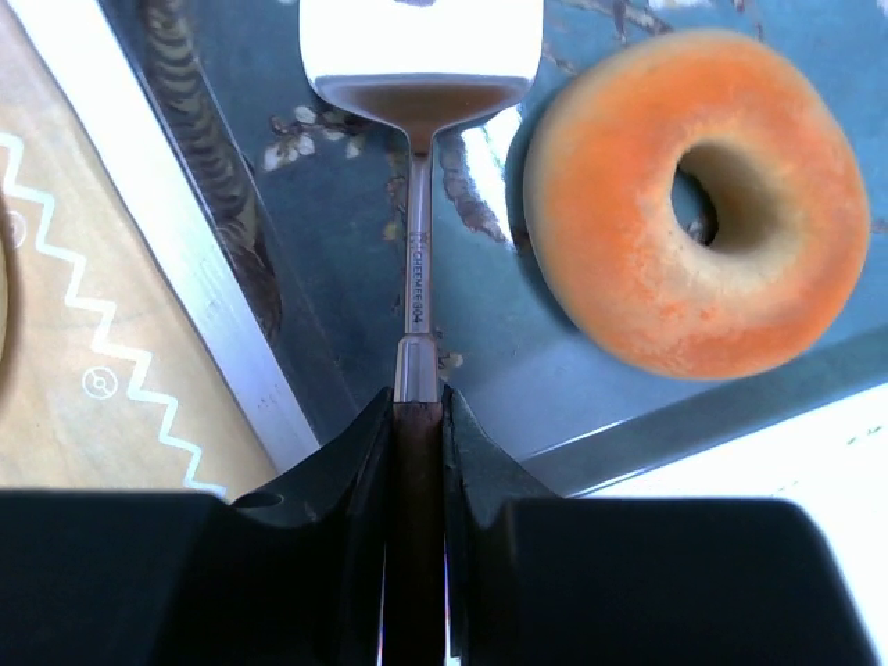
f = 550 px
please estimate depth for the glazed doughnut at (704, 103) 12.4 centimetres.
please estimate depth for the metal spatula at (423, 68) 12.9 centimetres.
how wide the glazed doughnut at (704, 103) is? 8.0 centimetres.
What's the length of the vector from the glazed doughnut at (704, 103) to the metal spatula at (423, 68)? 6.6 centimetres.
